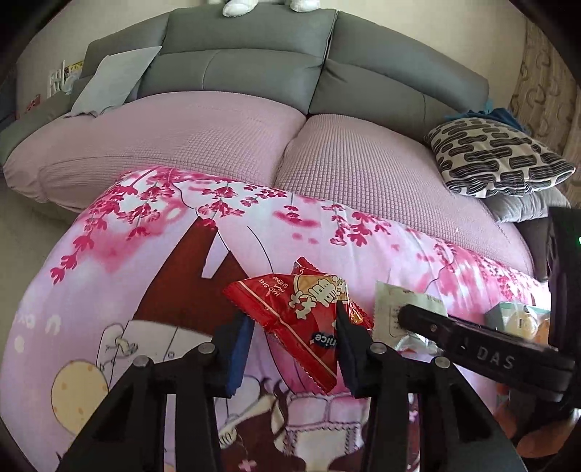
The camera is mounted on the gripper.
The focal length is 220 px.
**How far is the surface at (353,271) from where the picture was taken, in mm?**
210 mm

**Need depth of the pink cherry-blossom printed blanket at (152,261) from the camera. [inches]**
6.4 in

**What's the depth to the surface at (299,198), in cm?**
27.8 cm

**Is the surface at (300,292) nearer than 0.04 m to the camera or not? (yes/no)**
no

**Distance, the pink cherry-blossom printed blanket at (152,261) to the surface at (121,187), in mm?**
133 mm

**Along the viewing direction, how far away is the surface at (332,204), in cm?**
28.3 cm

